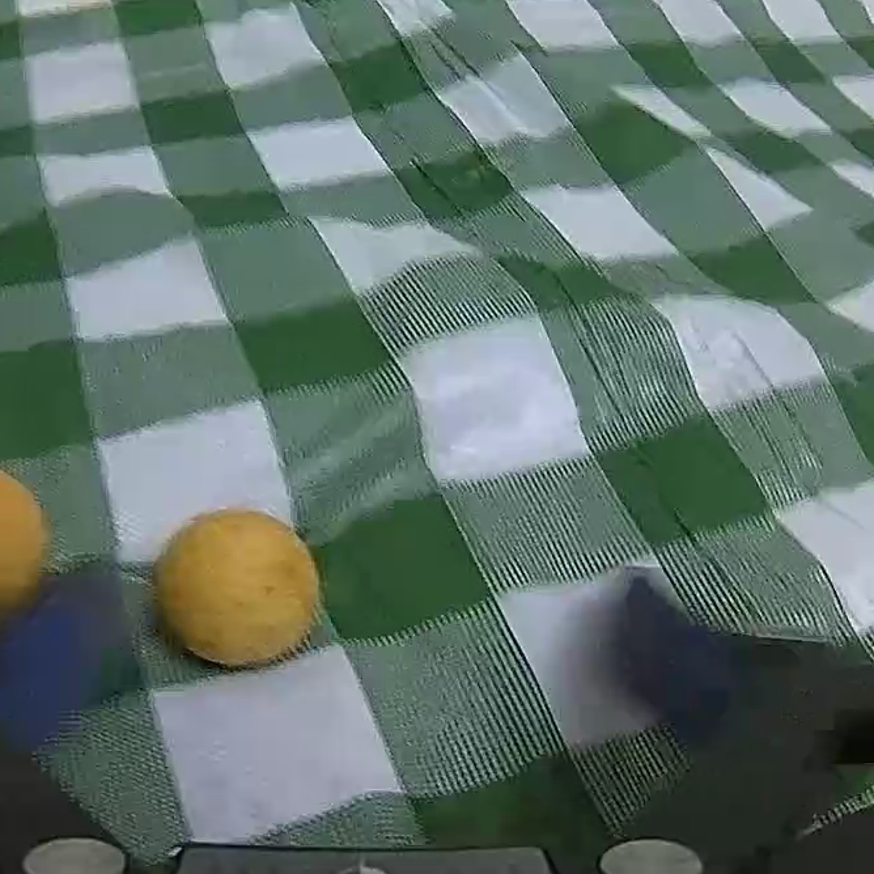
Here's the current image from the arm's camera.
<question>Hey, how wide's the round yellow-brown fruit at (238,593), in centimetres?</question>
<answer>2.5 centimetres.</answer>
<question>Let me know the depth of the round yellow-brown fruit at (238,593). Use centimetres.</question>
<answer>14.4 centimetres.</answer>
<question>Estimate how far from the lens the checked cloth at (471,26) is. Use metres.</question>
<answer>0.323 metres.</answer>
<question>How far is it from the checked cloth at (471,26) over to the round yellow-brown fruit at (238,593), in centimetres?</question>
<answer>23.9 centimetres.</answer>
